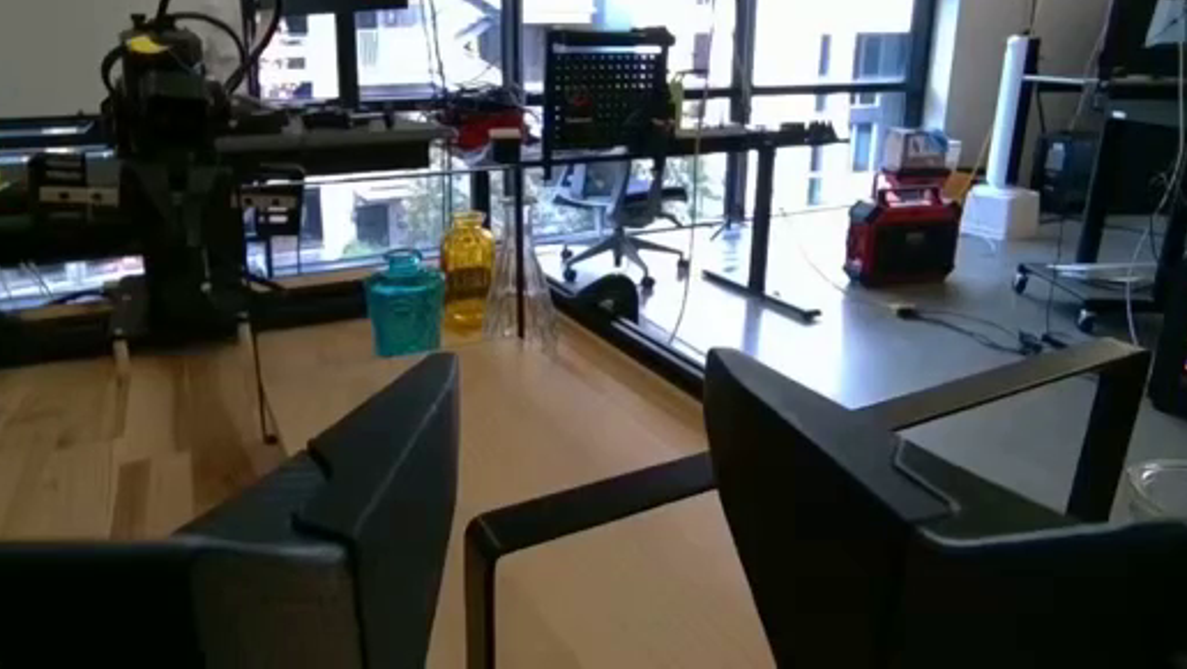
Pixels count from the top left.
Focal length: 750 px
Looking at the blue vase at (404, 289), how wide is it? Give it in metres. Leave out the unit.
0.064
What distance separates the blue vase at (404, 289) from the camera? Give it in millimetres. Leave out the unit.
635
